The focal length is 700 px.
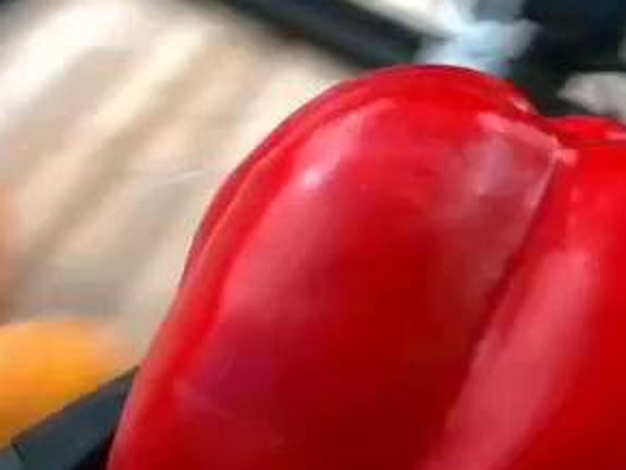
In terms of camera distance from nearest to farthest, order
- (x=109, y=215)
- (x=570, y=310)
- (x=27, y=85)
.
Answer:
(x=570, y=310)
(x=109, y=215)
(x=27, y=85)

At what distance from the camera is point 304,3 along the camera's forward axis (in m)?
0.566

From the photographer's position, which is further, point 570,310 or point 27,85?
point 27,85

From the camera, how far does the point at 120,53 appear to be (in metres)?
0.490

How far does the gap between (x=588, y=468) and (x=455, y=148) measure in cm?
2.9

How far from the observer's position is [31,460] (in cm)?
7.1

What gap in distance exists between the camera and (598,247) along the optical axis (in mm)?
59

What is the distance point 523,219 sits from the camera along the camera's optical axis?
0.203ft

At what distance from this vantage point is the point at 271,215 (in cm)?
6.4

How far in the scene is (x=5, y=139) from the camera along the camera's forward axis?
0.416 m

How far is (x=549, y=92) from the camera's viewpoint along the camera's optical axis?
52.0 cm

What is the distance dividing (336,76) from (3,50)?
23.0cm

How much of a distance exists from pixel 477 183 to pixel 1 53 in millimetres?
464

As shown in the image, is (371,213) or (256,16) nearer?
(371,213)

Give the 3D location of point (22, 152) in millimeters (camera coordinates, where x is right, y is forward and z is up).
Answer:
(-167, 414, 47)

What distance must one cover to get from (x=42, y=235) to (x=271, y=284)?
350 millimetres

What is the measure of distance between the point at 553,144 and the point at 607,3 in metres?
0.443

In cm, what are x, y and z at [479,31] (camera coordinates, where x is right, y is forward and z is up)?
(14.2, 59.8, 17.3)

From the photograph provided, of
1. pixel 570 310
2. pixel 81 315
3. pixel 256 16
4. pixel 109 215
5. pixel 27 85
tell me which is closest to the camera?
pixel 570 310

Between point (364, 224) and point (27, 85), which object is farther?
point (27, 85)

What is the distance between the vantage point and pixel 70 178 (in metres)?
0.410

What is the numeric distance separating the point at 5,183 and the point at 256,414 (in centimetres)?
37.7

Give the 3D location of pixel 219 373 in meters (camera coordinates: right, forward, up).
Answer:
(-0.008, 0.061, -0.012)
